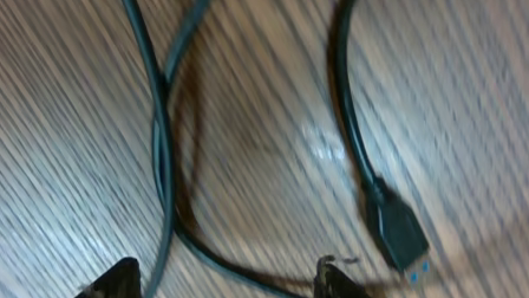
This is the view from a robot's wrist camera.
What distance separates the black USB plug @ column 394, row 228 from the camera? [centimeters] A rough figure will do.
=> roughly 14 cm
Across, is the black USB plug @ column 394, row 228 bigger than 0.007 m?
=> yes
